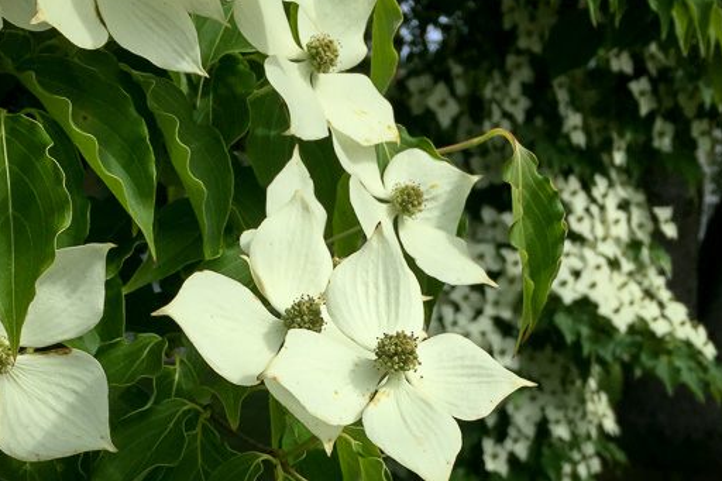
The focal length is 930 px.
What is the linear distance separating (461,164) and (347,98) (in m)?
1.44

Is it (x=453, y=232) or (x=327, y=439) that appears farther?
(x=453, y=232)

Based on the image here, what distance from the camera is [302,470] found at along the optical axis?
541mm

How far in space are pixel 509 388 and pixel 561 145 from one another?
5.23 ft

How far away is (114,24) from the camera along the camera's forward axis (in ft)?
1.39

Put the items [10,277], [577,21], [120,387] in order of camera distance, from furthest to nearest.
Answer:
[577,21]
[120,387]
[10,277]

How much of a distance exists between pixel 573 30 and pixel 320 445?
54.1 inches

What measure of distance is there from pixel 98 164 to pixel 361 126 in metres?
0.15

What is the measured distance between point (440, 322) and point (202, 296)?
61.0 inches

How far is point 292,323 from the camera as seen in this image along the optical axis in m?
0.44

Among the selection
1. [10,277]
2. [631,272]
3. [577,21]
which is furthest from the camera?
[631,272]

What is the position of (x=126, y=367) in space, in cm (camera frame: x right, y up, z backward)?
(-12, -7, -48)

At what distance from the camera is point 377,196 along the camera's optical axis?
54cm

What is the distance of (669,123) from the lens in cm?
214

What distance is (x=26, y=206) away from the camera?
405 mm

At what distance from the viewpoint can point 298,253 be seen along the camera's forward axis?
18.1 inches

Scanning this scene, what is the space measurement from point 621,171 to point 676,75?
0.79 feet

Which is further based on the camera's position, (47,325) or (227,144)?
(227,144)

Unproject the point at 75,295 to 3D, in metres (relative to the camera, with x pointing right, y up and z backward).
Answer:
(-0.13, -0.03, -0.42)

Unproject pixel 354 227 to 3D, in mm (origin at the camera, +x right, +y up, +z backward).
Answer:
(-4, 8, -568)

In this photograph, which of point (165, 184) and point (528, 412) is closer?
point (165, 184)

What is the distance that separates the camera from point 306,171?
20.1 inches

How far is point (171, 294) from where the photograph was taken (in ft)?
1.93
